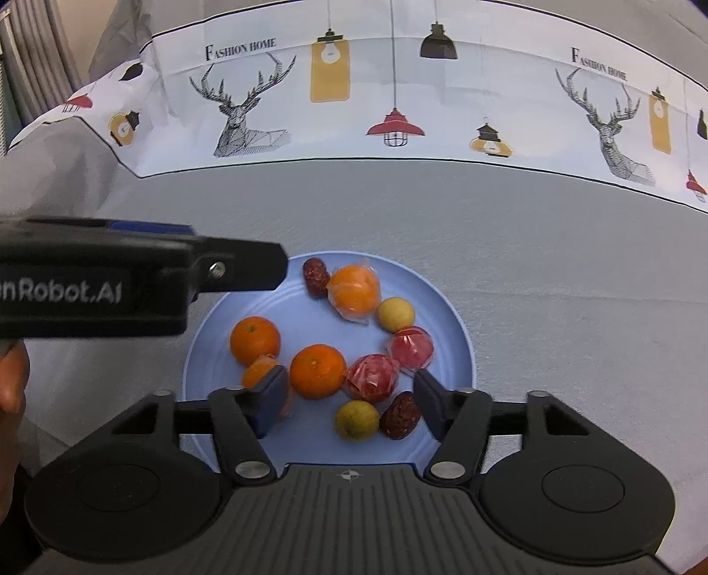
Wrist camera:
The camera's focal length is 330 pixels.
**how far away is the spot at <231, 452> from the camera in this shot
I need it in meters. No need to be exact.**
Roughly 0.06 meters from the viewpoint.

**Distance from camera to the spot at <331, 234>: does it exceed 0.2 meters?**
Yep

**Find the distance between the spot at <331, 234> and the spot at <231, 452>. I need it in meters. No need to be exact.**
It comes to 0.28 meters.

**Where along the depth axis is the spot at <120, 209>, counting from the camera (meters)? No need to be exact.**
It's roughly 0.39 meters from the lens.

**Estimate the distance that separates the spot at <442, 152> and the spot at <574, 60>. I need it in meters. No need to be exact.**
That's roughly 0.32 meters.

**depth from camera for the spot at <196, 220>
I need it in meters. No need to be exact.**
Roughly 0.36 meters.

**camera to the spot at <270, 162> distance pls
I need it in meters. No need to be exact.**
Around 0.42 meters.

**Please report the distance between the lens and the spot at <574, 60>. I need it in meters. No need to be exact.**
The spot at <574, 60> sits about 0.35 meters away.

